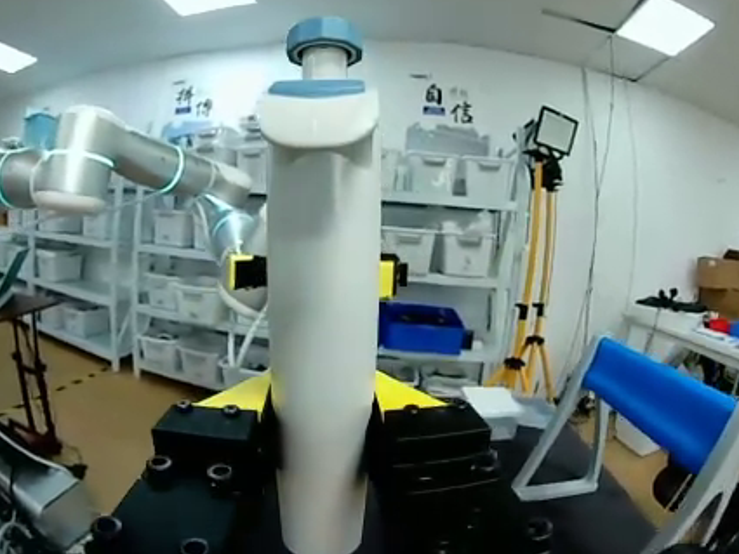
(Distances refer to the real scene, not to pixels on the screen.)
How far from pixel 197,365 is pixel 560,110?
Around 311 centimeters.
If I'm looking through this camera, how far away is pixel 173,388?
That's 211 centimeters.
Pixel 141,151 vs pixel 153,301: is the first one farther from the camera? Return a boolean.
false
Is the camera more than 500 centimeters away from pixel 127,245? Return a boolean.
false
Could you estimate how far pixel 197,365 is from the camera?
Looks like 205 centimeters.
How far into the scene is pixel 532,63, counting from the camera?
Estimated at 228 centimeters.
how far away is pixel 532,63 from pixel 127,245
I get 335 centimeters.
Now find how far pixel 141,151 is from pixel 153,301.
191 centimeters or so.
